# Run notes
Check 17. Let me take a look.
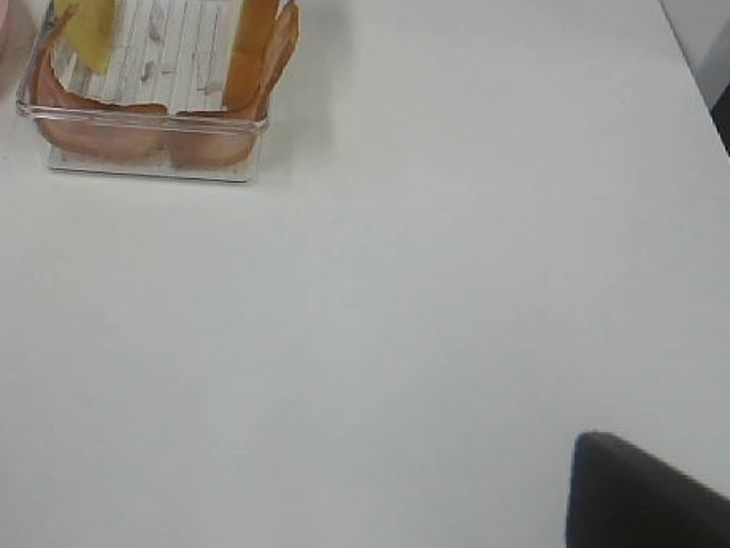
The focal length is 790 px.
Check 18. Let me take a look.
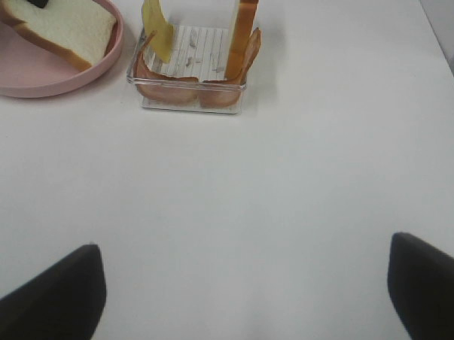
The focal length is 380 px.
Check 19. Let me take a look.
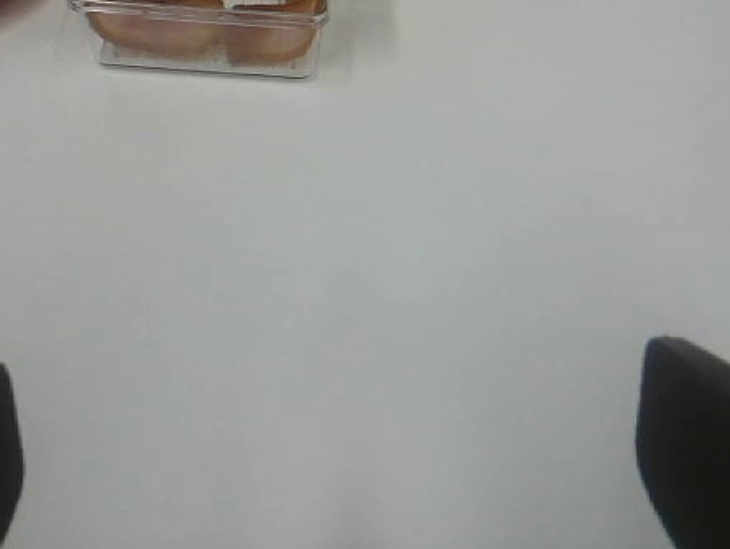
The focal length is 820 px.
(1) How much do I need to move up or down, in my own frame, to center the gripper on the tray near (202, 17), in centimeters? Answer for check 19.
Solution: up: 0.6 centimeters
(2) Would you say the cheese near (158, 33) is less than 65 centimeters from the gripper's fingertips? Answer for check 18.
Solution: yes
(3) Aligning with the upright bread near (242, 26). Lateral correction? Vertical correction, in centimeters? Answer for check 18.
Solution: right: 1.0 centimeters / up: 6.8 centimeters
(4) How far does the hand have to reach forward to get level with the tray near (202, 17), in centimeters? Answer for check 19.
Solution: 32.5 centimeters
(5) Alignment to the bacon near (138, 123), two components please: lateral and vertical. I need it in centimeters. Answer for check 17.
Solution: left: 5.6 centimeters / up: 0.6 centimeters
